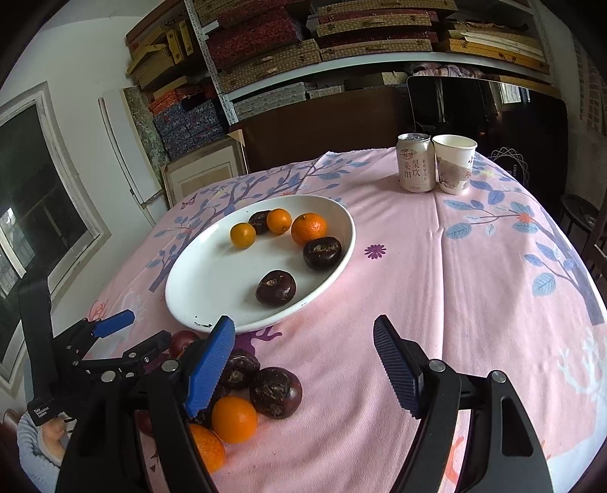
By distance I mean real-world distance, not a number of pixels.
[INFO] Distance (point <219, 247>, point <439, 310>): 31.7 cm
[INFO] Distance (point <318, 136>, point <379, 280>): 99.6 cm
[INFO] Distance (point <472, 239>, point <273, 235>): 27.3 cm
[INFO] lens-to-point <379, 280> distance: 23.5 cm
